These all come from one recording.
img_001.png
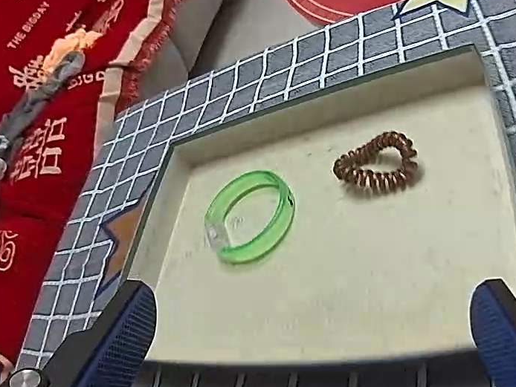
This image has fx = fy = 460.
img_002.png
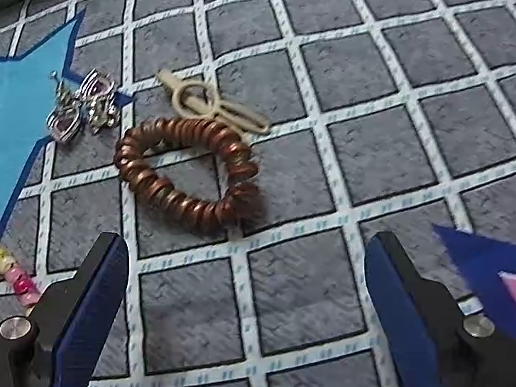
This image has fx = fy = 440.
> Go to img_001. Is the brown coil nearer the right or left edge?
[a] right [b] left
a
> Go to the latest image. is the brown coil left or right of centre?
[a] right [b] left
b
